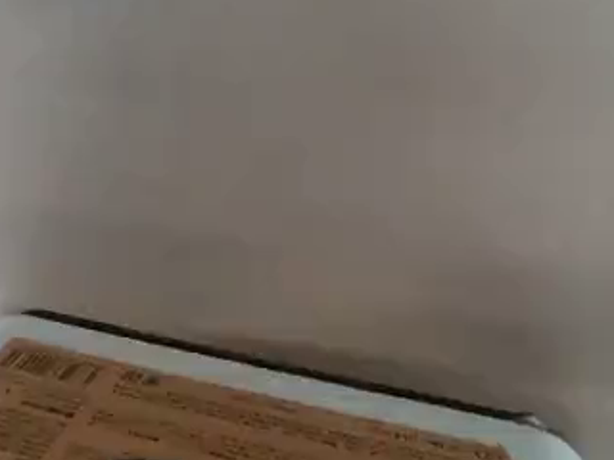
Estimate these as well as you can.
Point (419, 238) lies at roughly 0.22 m from the camera.
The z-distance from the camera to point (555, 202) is 0.21 m.
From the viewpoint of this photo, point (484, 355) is 0.23 m away.
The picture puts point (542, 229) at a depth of 0.21 m.
